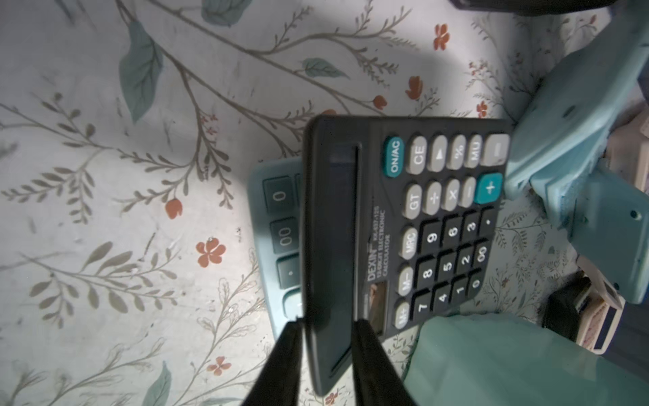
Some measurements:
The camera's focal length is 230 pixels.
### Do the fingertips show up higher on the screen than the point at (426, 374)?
yes

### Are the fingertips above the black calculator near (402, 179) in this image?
no

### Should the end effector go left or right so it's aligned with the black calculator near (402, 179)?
right

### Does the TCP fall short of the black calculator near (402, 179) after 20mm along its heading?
yes

